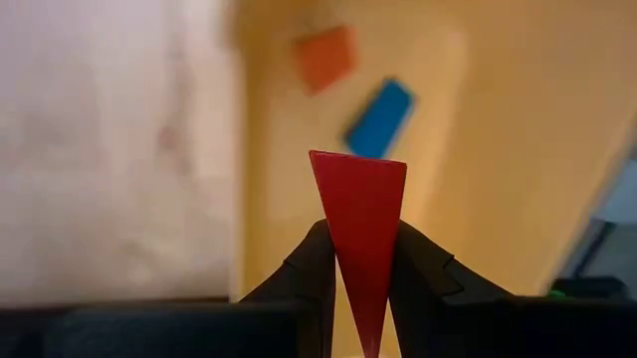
### How far into the scene is the blue block at (380, 118), counting from the camera? (Unit: mm)
245

### How wide is the orange block at (327, 56) where the fingers would close on it? (Unit: mm)
44

### which of the orange block at (327, 56) and the red block at (358, 219) does the camera see from farther away
orange block

